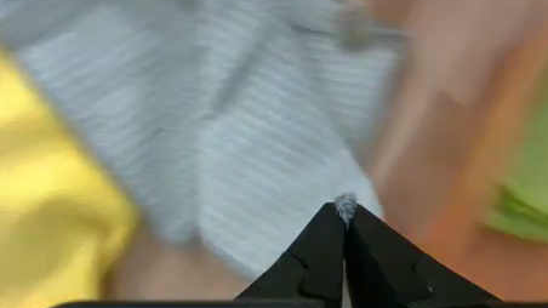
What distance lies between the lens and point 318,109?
0.907ft

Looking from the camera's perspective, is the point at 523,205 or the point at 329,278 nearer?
the point at 329,278

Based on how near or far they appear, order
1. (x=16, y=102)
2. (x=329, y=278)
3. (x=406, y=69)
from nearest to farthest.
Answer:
1. (x=329, y=278)
2. (x=16, y=102)
3. (x=406, y=69)

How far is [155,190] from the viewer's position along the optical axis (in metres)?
0.268

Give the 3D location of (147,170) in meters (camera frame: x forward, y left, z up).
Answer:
(0.269, 0.083, -0.011)

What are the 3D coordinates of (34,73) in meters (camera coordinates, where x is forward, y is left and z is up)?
(0.262, 0.150, 0.051)

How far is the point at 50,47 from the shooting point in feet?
0.877

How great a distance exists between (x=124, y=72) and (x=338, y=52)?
0.482 feet

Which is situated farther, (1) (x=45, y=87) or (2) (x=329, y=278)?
(1) (x=45, y=87)

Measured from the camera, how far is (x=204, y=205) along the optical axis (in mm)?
269

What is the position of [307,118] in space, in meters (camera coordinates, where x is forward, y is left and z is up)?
(0.276, -0.024, 0.025)

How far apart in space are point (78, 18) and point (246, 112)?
126 mm

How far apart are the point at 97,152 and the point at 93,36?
0.078m

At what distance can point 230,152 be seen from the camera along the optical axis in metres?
0.272

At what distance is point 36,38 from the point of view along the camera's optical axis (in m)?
0.266

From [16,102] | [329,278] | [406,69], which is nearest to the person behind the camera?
[329,278]

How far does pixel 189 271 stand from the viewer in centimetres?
26.6

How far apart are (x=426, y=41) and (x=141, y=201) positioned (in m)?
0.232

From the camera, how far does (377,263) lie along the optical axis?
0.227 feet

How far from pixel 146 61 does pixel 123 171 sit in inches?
2.96

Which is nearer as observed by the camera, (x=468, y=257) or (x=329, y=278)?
(x=329, y=278)

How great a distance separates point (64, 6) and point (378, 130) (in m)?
0.227

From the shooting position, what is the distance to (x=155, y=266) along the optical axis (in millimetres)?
265
